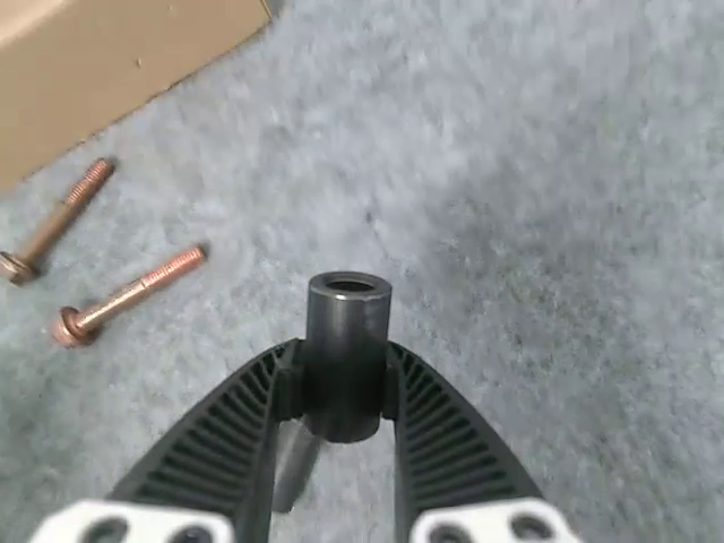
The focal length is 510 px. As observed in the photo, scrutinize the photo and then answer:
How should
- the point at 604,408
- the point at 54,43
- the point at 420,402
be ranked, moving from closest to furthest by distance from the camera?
1. the point at 420,402
2. the point at 604,408
3. the point at 54,43

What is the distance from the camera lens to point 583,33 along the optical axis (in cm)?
23.3

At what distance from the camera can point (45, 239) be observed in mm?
251

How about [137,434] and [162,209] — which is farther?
[162,209]

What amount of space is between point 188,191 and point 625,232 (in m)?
0.200

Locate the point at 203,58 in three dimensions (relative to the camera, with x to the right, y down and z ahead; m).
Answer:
(-0.089, -0.111, 0.267)

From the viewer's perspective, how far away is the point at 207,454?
0.090m

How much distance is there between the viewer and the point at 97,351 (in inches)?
9.41

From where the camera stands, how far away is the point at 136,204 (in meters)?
0.258

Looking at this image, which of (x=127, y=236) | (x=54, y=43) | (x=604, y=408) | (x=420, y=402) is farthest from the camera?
(x=127, y=236)

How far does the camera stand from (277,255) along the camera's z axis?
0.234m

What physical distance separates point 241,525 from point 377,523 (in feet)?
0.437

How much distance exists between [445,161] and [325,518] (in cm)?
15.7

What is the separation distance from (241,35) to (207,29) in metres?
0.019

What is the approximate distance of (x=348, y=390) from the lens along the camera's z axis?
119 mm

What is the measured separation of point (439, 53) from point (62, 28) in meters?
0.167

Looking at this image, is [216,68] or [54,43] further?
[216,68]

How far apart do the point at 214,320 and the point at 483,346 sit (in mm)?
119

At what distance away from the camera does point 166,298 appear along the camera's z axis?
23.9 cm

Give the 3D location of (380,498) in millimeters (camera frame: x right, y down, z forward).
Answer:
(3, 87, 197)

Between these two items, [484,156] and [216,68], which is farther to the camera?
[216,68]

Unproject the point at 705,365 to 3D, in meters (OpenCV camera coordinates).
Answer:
(0.121, 0.034, 0.187)

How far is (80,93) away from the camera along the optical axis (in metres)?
0.250
